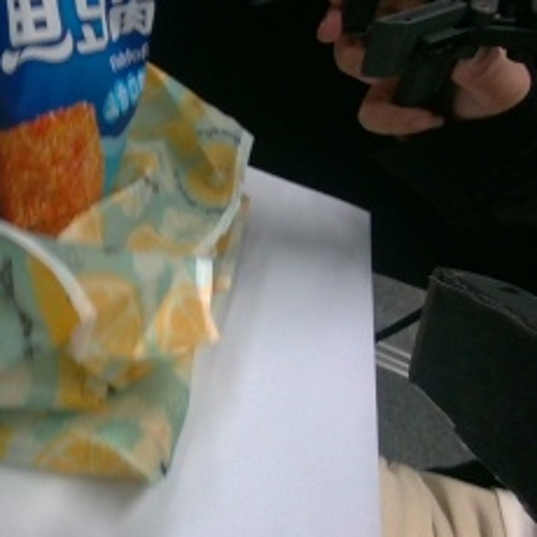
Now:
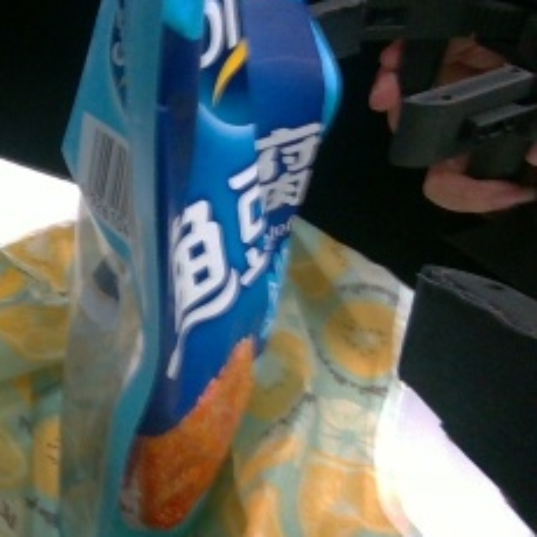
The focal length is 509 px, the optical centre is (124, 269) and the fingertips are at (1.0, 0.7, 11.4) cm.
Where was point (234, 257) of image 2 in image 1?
[69, 22]
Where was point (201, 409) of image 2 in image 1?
[43, 131]
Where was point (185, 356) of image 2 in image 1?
[21, 72]
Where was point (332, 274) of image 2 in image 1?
[193, 123]
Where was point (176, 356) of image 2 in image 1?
[9, 58]
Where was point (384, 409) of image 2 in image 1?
[220, 222]
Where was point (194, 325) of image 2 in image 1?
[31, 59]
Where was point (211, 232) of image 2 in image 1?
out of view
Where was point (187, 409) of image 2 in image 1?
[27, 121]
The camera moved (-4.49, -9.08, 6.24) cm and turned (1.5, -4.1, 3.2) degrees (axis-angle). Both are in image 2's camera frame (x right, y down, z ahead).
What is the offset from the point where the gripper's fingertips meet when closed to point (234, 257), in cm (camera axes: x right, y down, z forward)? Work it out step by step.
Match in image 1: (69, 22)
Lens distortion: small
With the camera's turn undone = (69, 22) rotated by (-1.5, 4.1, -3.2) degrees = (93, 42)
Disparity in y = 42 - 257 = -215 px
Pixels from centre = 42 - 269 = -227 px
Depth = (focal length * move down - pixels from centre * move ahead) / disparity = (509 * (-9.08) - (-227) * 6.24) / (-215) = (-4621.72 - (-1416.48)) / (-215) = -3205.24 / (-215) = 14.9 cm
Right of the camera = (x - centre x) * depth / focal length = (234 - 124) * 14.9 / 509 = 3.2 cm
Down from the camera = (y - centre y) * depth / focal length = (257 - 269) * 14.9 / 509 = -0.4 cm
From the fingertips = (right, down, depth) - fingertips = (3.2, -0.4, 14.9) - (1.0, 0.7, 11.4) = (2.2, -1.1, 3.5) cm
Between the fingers? no
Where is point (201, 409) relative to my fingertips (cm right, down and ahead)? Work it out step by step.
Match in image 1: (43, 131)
Lens distortion: small
With the camera's turn undone = (43, 131) rotated by (-1.5, 4.1, -3.2) degrees = (73, 150)
Disparity in y = 150 - 409 = -259 px
Pixels from centre = 150 - 269 = -119 px
Depth = (focal length * move down - pixels from centre * move ahead) / disparity = (509 * (-9.08) - (-119) * 6.24) / (-259) = (-4621.72 - (-742.56)) / (-259) = -3879.16 / (-259) = 15.0 cm
Right of the camera = (x - centre x) * depth / focal length = (201 - 124) * 15.0 / 509 = 2.3 cm
Down from the camera = (y - centre y) * depth / focal length = (409 - 269) * 15.0 / 509 = 4.1 cm
From the fingertips = (right, down, depth) - fingertips = (2.3, 4.1, 15.0) - (1.0, 0.7, 11.4) = (1.3, 3.4, 3.6) cm
Between the fingers? no
